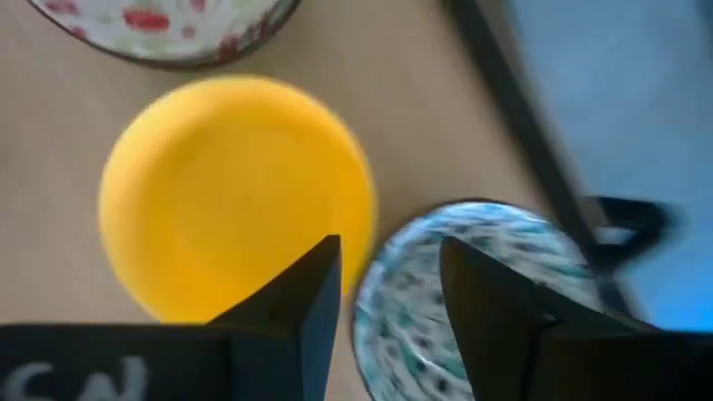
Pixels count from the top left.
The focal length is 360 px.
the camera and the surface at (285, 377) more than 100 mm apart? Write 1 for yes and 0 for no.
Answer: 0
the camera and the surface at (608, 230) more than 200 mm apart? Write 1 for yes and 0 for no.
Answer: 1
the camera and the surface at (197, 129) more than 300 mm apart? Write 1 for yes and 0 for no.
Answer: 0
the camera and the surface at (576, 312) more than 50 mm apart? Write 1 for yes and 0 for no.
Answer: 1
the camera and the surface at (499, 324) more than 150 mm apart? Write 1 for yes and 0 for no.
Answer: 0
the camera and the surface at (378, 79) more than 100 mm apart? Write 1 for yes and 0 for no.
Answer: 1
